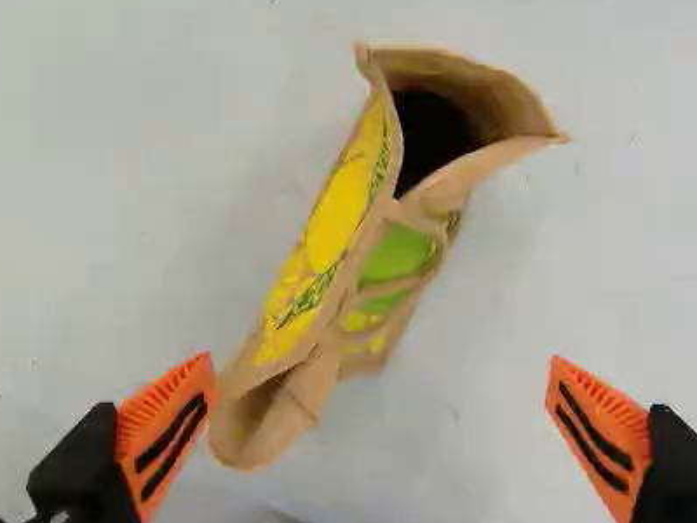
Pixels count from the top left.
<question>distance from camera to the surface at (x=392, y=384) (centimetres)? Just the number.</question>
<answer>72.1</answer>
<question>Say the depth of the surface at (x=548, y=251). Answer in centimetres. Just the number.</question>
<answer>68.0</answer>
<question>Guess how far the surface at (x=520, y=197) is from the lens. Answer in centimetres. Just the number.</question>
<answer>67.8</answer>
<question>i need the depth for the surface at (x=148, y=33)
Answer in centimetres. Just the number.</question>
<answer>71.3</answer>
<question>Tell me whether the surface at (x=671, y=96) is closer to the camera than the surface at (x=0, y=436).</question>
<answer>yep</answer>
